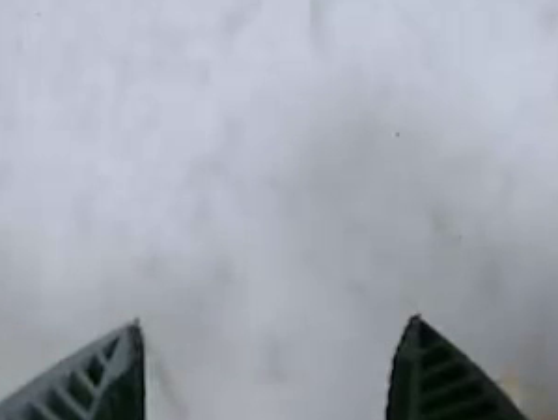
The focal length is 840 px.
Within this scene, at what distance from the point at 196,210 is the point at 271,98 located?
3.3 centimetres

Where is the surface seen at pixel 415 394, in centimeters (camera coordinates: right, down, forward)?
(1.7, 2.4, 11.3)

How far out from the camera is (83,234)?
19.2cm

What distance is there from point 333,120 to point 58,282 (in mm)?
74

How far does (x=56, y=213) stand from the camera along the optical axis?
194 mm

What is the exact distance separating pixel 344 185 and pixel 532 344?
51 millimetres

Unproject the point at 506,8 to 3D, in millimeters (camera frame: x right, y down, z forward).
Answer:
(53, -48, 205)

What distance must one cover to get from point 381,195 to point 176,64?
5.9 cm

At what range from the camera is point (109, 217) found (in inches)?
7.59

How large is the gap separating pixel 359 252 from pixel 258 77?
0.05m

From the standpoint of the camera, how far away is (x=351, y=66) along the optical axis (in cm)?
20.2

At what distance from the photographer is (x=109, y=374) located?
11.1cm

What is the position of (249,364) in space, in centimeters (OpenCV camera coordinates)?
(-0.6, 3.3, 18.1)

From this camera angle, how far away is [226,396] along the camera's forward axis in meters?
0.18

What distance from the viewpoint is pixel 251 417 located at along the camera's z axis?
178 mm

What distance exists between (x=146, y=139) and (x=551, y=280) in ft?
0.31

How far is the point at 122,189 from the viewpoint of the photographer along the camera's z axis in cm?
19.5

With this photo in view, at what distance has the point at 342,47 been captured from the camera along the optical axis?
0.668ft
